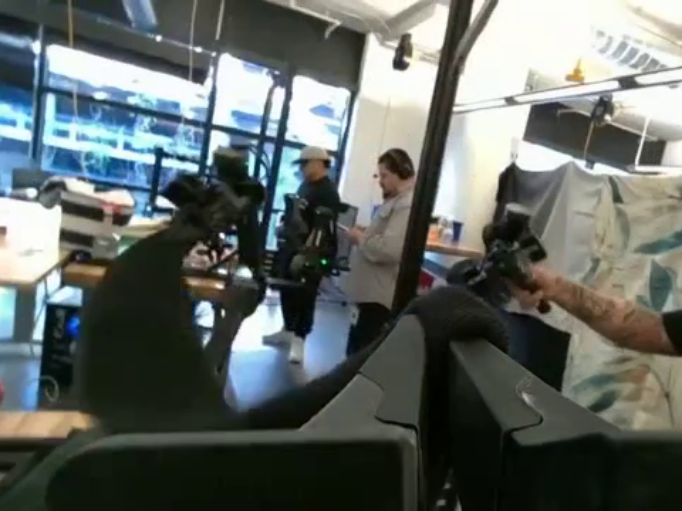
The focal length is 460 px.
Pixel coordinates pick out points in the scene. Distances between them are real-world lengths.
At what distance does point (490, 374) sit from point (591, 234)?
2539 mm

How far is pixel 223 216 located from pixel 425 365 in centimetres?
71.4

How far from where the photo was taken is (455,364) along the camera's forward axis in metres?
0.080

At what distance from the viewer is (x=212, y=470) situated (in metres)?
0.037

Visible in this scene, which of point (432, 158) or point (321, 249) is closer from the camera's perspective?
point (432, 158)

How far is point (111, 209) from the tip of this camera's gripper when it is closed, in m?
2.185

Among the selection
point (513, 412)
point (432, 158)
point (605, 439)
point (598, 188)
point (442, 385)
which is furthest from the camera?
point (598, 188)

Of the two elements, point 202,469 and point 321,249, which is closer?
point 202,469

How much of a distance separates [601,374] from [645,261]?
68.6cm

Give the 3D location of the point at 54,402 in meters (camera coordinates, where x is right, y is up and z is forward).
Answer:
(-1.365, -0.708, 2.340)

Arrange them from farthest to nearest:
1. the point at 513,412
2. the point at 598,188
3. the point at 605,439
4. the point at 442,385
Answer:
the point at 598,188
the point at 442,385
the point at 513,412
the point at 605,439

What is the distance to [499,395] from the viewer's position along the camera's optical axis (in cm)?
6.5

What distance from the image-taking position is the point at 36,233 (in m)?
2.164

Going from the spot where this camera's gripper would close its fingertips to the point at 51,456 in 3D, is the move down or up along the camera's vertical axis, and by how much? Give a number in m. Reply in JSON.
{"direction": "down", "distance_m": 0.247}

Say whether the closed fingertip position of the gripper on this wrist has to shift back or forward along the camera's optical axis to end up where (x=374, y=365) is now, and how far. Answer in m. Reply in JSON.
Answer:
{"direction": "back", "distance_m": 0.030}

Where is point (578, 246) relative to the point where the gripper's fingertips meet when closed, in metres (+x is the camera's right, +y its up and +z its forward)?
(1.254, 0.069, 2.233)

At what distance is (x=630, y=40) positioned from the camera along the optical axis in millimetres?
2552

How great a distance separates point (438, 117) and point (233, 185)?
0.373 meters

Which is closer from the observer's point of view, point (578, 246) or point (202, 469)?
point (202, 469)

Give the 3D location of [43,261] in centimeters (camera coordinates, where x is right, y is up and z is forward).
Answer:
(-107.7, -2.4, 178.6)

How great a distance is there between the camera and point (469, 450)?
7.3cm

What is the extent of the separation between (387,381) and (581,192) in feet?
8.708

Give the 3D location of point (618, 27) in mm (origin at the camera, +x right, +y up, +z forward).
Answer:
(1643, 1353, 2553)

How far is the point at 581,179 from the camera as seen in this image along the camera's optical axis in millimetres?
2373

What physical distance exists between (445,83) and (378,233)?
1553mm

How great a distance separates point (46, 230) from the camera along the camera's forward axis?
222.3 cm

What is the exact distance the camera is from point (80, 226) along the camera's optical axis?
80.04 inches
